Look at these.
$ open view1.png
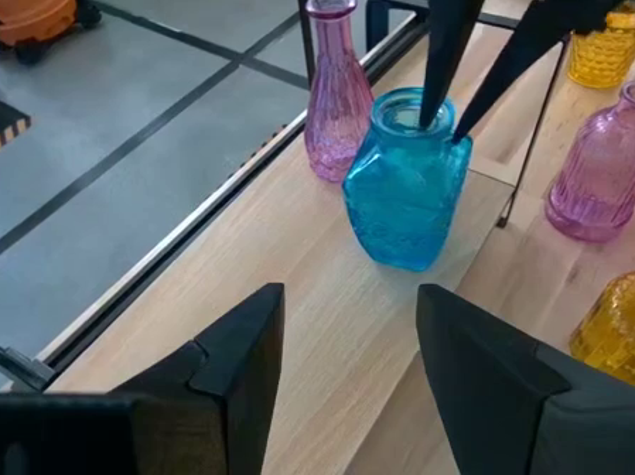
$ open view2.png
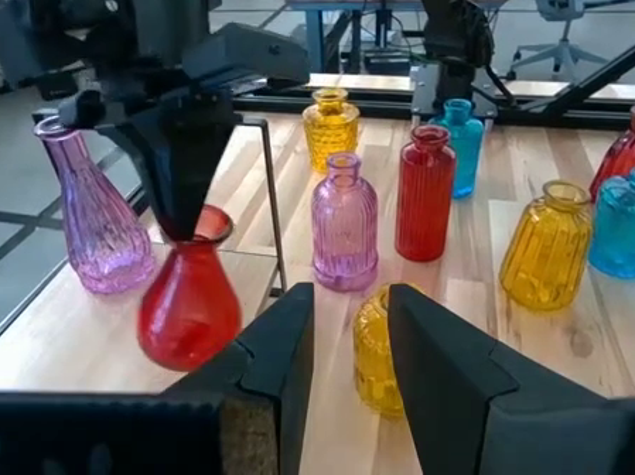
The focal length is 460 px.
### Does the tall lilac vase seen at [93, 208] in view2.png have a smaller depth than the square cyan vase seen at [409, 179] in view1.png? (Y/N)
N

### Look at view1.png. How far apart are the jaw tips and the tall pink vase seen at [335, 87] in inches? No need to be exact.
10 inches

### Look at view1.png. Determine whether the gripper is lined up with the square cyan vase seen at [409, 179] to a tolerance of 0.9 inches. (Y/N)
N

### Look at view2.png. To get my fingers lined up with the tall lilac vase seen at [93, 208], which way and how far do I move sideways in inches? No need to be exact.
Left by 7 inches

